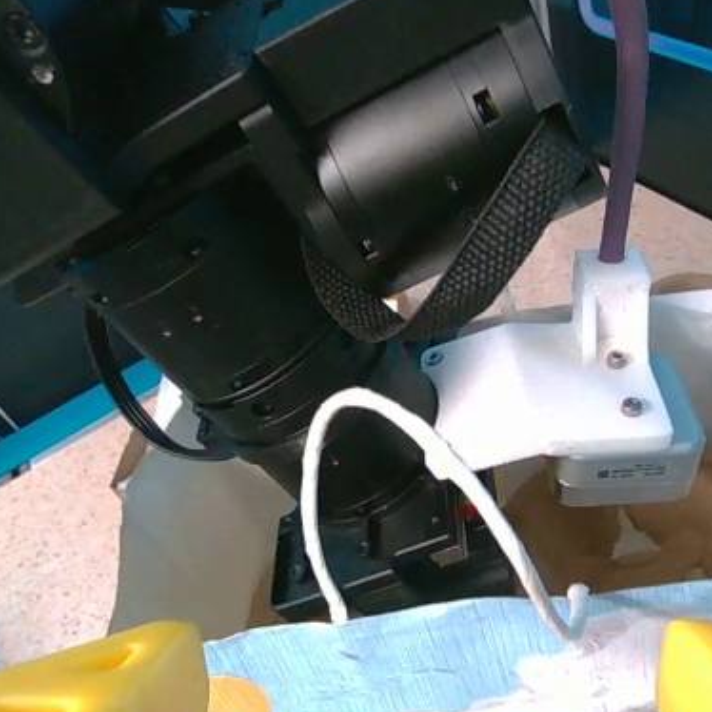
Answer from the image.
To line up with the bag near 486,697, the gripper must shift right.
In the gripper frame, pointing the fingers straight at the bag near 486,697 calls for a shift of 0.7 in right and 4.1 in down.
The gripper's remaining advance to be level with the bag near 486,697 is 3.3 in.
